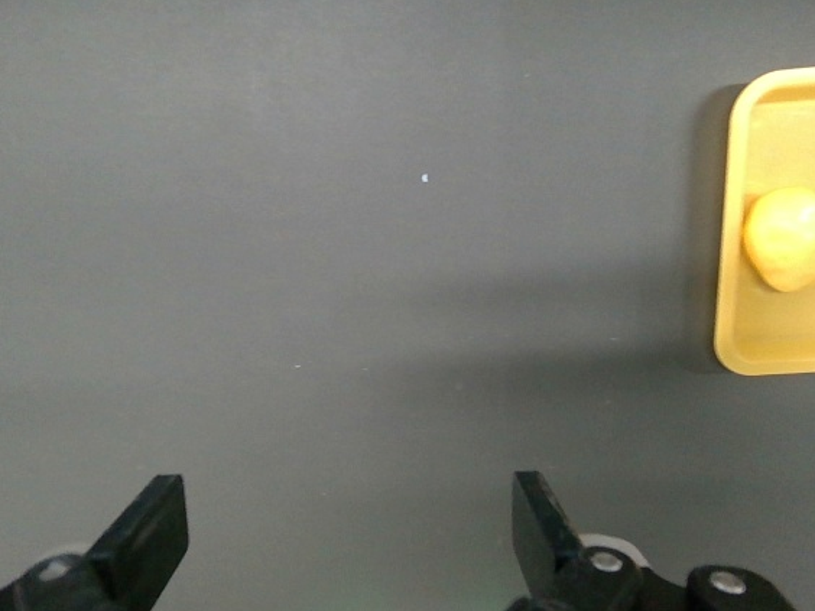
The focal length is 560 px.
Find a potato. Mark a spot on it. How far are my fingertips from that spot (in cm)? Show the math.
Where the fingertips would meet: at (350, 509), depth ≈ 16.4 cm
Potato: at (788, 237), depth ≈ 45.6 cm
Forward = object depth - fingertip depth = 45.6 - 16.4 = 29.2 cm
Right of the fingertips ≈ 34.1 cm
Down from the fingertips ≈ -11.2 cm
Straight-line distance = √(forward² + right² + down²) = √(29.2² + 34.1² + (-11.2)²) = 46.3 cm
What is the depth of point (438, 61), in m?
0.481
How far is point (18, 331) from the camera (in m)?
0.557
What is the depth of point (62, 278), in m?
0.542
